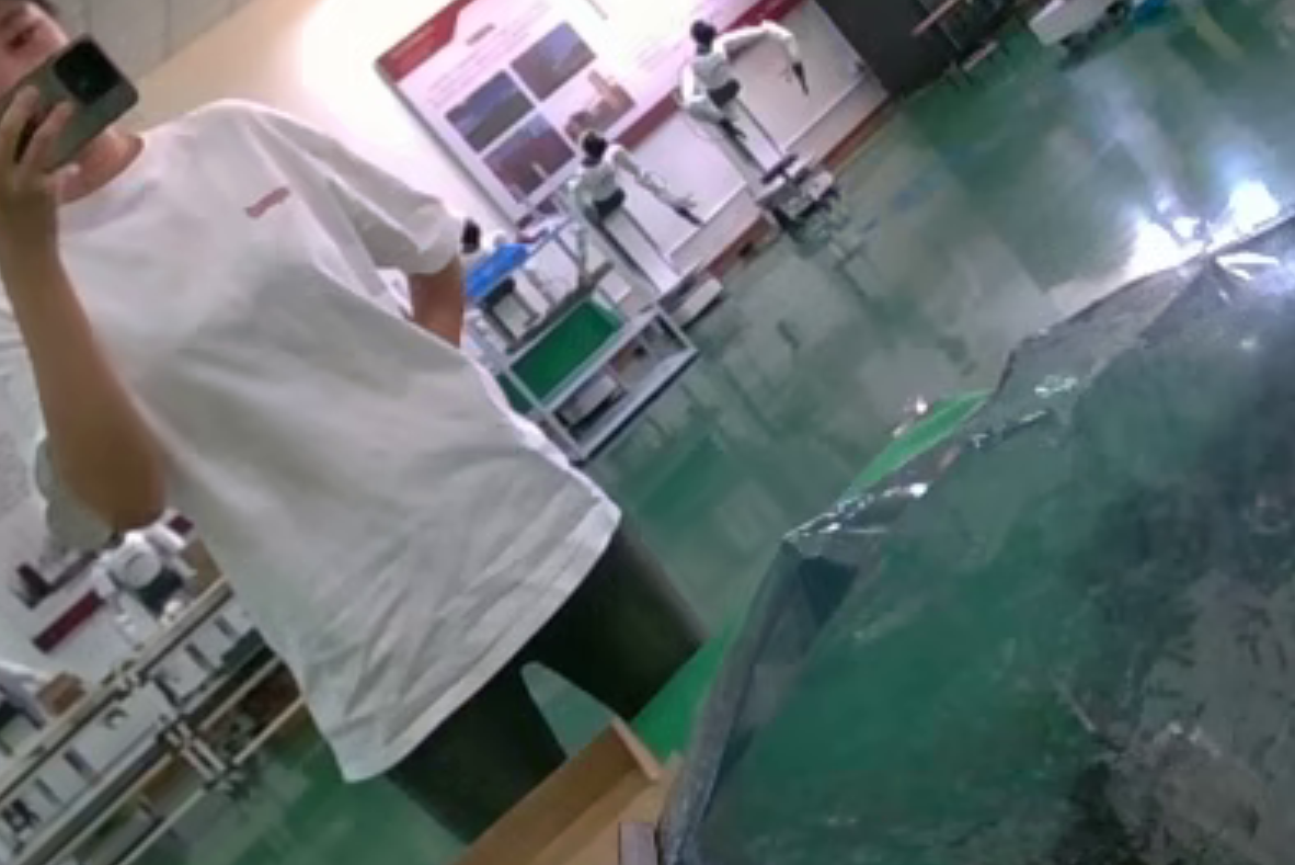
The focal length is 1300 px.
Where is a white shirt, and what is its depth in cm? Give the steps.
Pixel: (402, 531)
Endpoints: (185, 117), (488, 679)
Size in pixels = sqrt((488 - 185)^2 + (679 - 117)^2) = 638 px
True size ≈ 66.8 cm
Depth = focal length * true size / size in pixels = 1300 * 66.8 / 638 = 136.1 cm
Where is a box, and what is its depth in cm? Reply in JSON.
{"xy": [557, 837], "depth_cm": 120.8}
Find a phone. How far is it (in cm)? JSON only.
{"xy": [80, 74], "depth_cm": 112.7}
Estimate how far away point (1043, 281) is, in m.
4.233
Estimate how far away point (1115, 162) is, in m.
4.770
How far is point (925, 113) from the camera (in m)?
8.854
